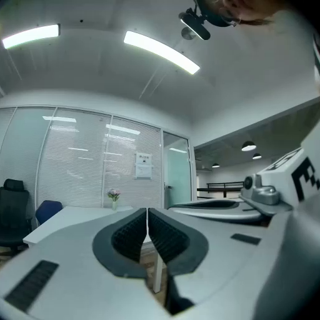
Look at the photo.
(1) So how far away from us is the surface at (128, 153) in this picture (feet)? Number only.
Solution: 5.2
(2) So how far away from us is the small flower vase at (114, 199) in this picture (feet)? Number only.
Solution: 3.8
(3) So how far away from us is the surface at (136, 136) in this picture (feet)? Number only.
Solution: 5.6
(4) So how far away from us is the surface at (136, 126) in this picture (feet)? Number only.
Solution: 5.8
